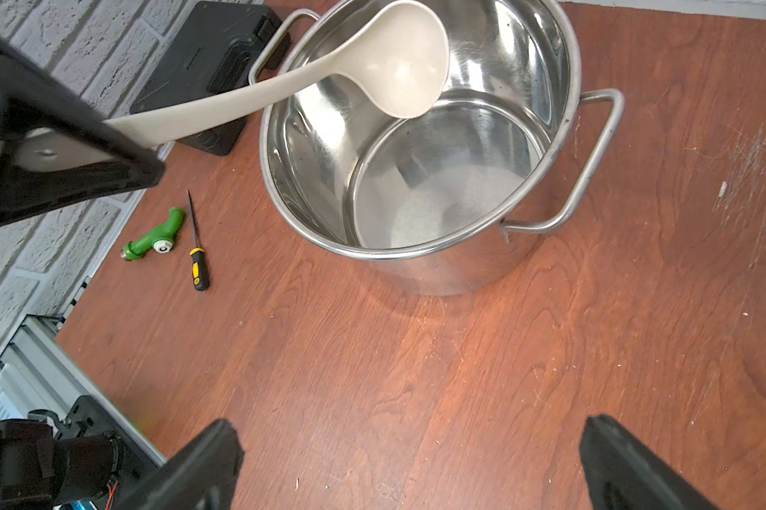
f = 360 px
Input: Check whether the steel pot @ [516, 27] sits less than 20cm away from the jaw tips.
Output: no
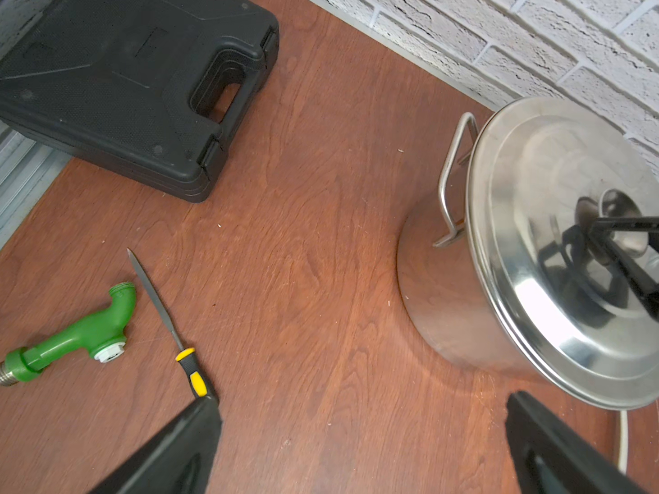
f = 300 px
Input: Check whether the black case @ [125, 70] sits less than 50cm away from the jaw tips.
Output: yes
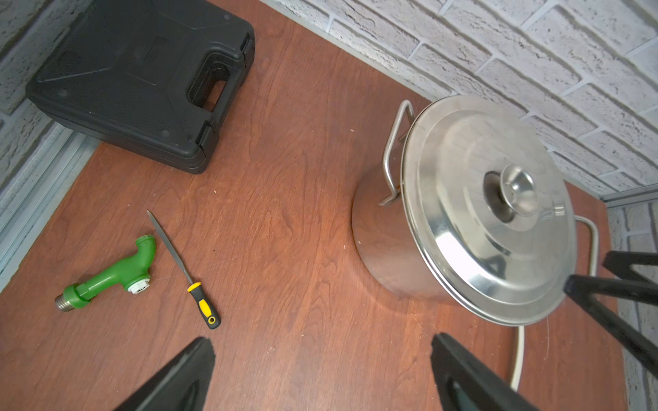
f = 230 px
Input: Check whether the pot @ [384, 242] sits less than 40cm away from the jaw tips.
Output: yes
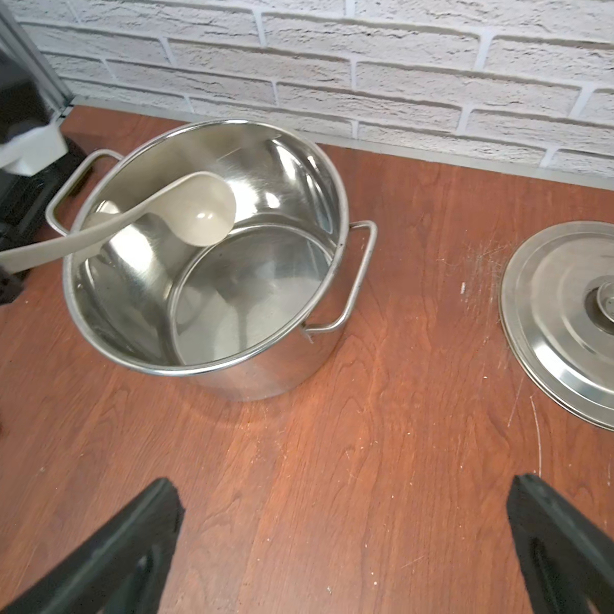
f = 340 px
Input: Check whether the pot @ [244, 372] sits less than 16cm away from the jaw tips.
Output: no
